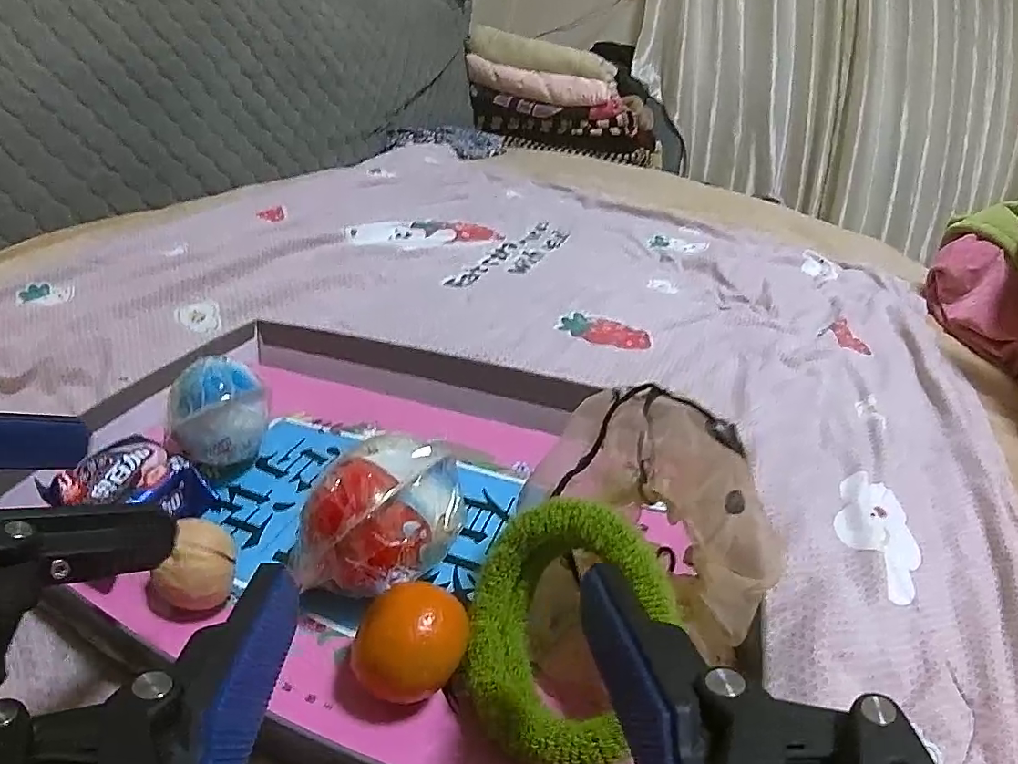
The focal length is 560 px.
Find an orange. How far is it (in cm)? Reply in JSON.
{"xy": [410, 640], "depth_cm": 14.6}
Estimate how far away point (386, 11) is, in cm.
120.4
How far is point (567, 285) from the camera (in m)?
0.51
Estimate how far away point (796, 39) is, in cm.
167.5
